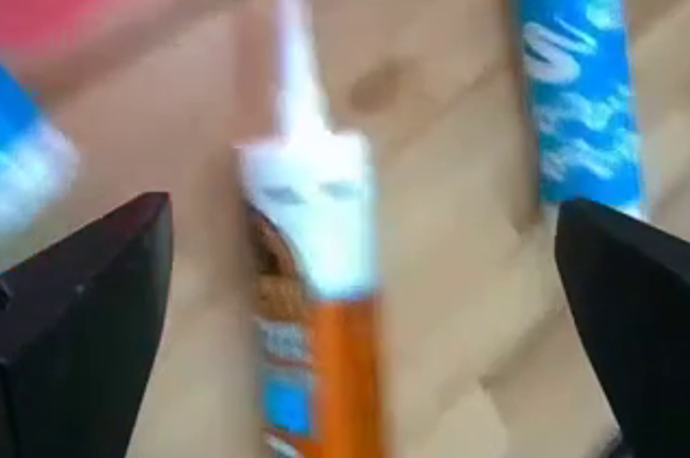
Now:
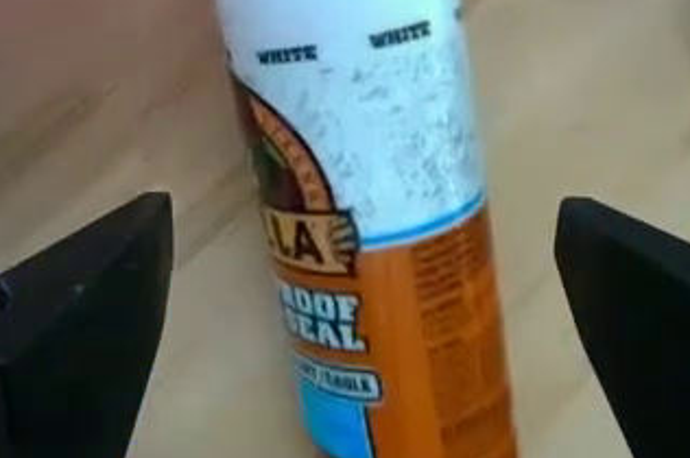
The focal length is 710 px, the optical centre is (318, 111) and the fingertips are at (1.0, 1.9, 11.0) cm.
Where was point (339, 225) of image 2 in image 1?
[301, 289]
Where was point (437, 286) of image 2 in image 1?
[353, 329]
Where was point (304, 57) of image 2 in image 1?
[285, 193]
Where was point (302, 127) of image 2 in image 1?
[282, 231]
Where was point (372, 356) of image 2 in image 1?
[316, 368]
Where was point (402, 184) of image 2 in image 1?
[337, 268]
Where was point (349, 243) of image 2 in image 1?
[306, 300]
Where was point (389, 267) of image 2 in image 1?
[328, 316]
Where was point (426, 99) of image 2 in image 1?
[350, 221]
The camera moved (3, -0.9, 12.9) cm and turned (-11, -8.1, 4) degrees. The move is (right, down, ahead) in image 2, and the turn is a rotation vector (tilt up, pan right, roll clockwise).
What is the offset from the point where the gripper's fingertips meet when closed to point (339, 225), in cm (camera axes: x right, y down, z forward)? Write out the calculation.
In image 1: (301, 289)
Lens distortion: small
Corrected for the turn = (301, 289) rotated by (11, 8.1, -4) degrees = (409, 147)
Disparity in y = 147 - 225 = -78 px
Pixels from centre = 147 - 111 = 36 px
Depth = (focal length * move down - pixels from centre * move ahead) / disparity = (710 * (-0.9) - 36 * 12.9) / (-78) = (-639 - 464.4) / (-78) = -1103.4 / (-78) = 14.1 cm
Right of the camera = (x - centre x) * depth / focal length = (339 - 318) * 14.1 / 710 = 0.4 cm
Down from the camera = (y - centre y) * depth / focal length = (225 - 111) * 14.1 / 710 = 2.3 cm
From the fingertips = (right, down, depth) - fingertips = (0.4, 2.3, 14.1) - (1.0, 1.9, 11.0) = (-0.6, 0.4, 3.1) cm
Between the fingers? no
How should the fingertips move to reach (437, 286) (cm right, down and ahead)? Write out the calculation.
In image 1: (353, 329)
Lens distortion: small
Corrected for the turn = (353, 329) rotated by (11, 8.1, -4) degrees = (462, 183)
Disparity in y = 183 - 286 = -103 px
Pixels from centre = 183 - 111 = 72 px
Depth = (focal length * move down - pixels from centre * move ahead) / disparity = (710 * (-0.9) - 72 * 12.9) / (-103) = (-639 - 928.8) / (-103) = -1567.8 / (-103) = 15.2 cm
Right of the camera = (x - centre x) * depth / focal length = (437 - 318) * 15.2 / 710 = 2.5 cm
Down from the camera = (y - centre y) * depth / focal length = (286 - 111) * 15.2 / 710 = 3.7 cm
From the fingertips = (right, down, depth) - fingertips = (2.5, 3.7, 15.2) - (1.0, 1.9, 11.0) = (1.5, 1.8, 4.2) cm
Between the fingers? no
